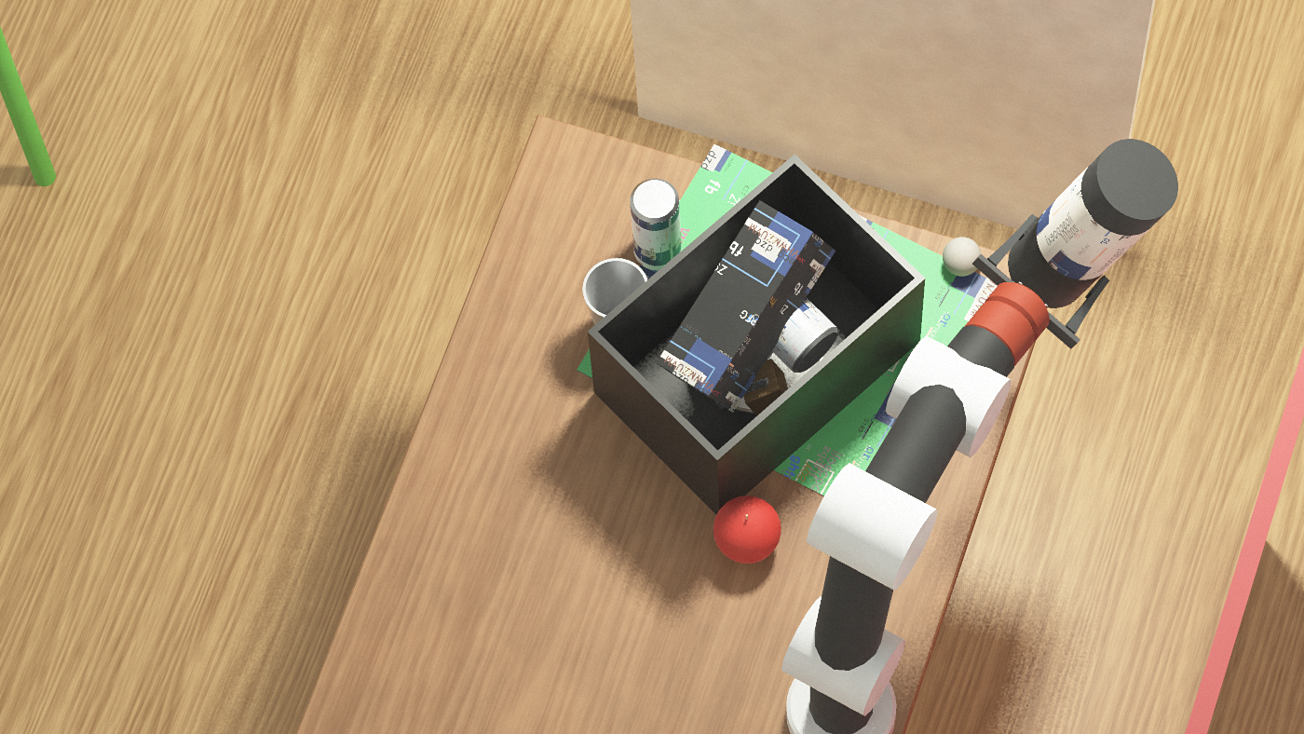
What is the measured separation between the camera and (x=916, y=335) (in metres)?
4.531

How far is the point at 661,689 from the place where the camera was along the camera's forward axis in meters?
4.415

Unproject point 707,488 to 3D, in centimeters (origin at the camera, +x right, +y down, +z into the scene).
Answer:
(5.9, 12.9, 444.1)

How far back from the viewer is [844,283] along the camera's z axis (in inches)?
180.49

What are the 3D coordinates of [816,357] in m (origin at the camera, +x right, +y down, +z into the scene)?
(0.174, -0.010, 4.428)

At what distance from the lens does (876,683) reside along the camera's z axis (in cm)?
417.1

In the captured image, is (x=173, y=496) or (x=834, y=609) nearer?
(x=834, y=609)

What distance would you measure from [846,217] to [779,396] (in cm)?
20.4

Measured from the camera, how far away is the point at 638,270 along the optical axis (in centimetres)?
449.0

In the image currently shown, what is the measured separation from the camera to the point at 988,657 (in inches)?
199.95

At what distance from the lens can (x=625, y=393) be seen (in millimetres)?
4441

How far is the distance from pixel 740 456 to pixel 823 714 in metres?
0.287

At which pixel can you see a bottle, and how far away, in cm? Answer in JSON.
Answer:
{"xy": [1094, 222], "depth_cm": 416.6}

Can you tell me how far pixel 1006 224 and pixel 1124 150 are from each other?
114.1 cm

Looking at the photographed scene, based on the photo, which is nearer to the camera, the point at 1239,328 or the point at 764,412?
the point at 764,412

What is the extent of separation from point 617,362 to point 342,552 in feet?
2.884

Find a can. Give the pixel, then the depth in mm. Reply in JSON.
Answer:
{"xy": [655, 223], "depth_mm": 4480}

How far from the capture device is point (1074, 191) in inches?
164.93
